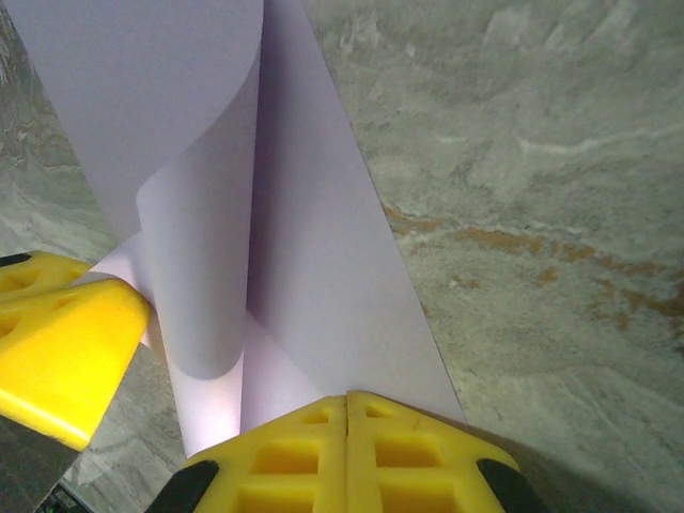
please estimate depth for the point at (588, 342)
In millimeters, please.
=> 58 mm
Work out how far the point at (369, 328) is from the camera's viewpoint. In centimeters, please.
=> 8.2 cm
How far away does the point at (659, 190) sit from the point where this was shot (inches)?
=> 1.9 in
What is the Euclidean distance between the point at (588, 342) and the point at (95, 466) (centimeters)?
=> 33.7 cm
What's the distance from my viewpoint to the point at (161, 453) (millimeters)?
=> 189 mm
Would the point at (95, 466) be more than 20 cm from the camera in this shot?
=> yes
